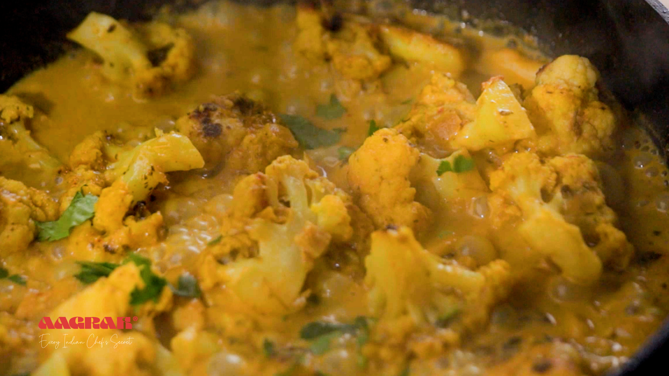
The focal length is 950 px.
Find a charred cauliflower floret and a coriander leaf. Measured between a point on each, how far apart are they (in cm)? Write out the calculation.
Charred cauliflower floret: at (280, 233), depth ≈ 26.3 cm
Coriander leaf: at (68, 218), depth ≈ 28.1 cm
Offset in the image plane ≈ 6.4 cm
Depth offset = 28.1 - 26.3 = 1.8 cm
Total distance = √(offset in the image plane² + depth offset²) = √(6.4² + 1.8²) = 6.6 cm
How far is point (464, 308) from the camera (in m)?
0.250
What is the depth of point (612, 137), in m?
0.300
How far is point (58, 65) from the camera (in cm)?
34.2
